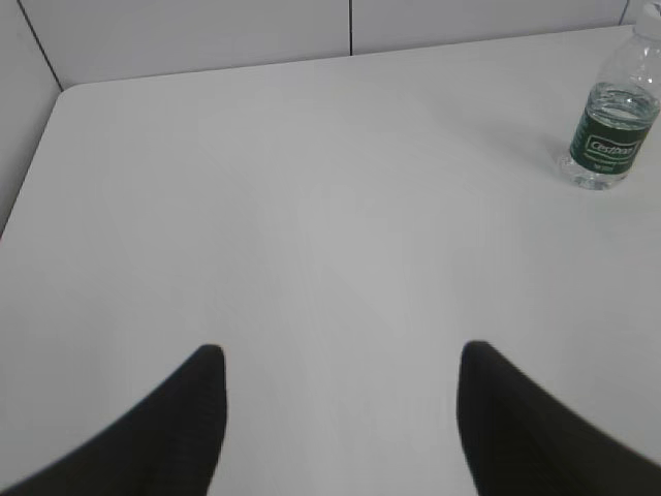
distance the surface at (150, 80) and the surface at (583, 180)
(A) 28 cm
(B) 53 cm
(B)
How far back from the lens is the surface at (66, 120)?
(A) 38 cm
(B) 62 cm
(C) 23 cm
(B)
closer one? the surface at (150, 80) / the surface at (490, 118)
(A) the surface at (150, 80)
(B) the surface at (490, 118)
(B)
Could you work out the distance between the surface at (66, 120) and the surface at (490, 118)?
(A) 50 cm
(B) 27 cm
(A)
